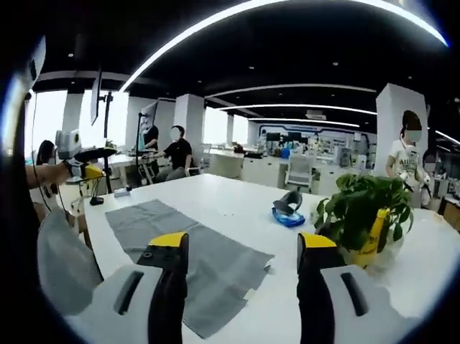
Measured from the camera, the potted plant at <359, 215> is 0.30 m away.
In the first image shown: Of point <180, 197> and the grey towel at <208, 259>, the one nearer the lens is the grey towel at <208, 259>.
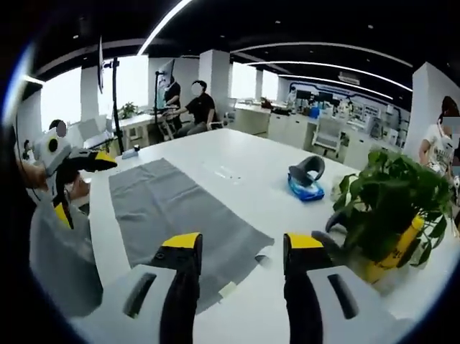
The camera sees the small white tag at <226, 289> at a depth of 0.23 m.
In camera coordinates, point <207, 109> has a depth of 2.33 m.
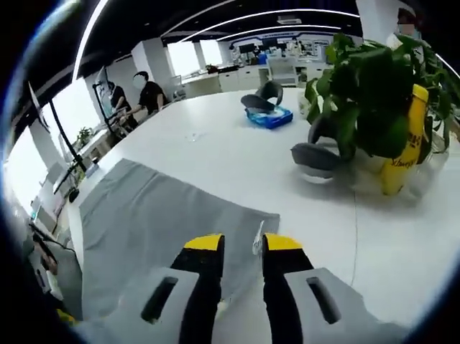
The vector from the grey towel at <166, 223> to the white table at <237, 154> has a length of 0.23 m.
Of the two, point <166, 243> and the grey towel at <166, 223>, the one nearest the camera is point <166, 243>.
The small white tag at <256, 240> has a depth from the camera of 0.21 m.
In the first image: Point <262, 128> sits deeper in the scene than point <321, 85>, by 3.13 m.
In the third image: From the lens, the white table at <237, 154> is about 0.38 m away.
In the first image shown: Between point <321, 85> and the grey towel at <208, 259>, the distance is 4.14 m.
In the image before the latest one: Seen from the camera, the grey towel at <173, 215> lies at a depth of 0.40 m.
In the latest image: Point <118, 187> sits 0.38 m from the camera.
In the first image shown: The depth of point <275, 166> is 2.83 m.
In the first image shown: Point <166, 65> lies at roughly 2.65 m from the camera.
